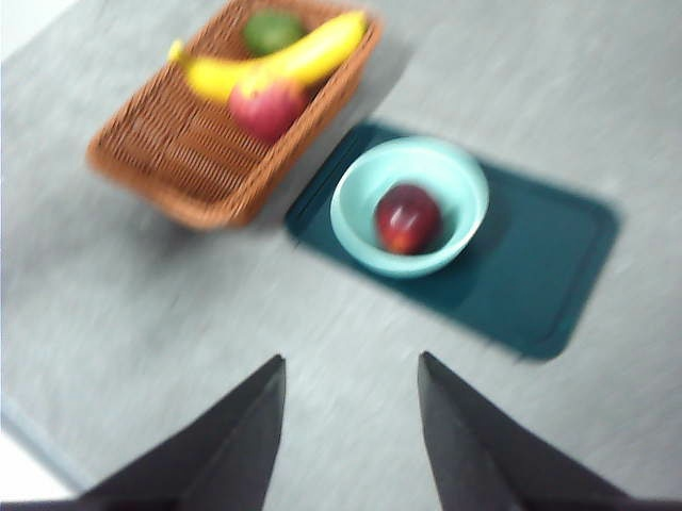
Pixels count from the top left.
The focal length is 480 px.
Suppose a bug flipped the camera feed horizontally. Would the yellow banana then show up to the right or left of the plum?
Right.
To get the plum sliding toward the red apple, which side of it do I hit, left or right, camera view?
Right.
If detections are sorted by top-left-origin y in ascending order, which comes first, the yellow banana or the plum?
The yellow banana.
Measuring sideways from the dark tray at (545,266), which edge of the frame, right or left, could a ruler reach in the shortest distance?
Right.
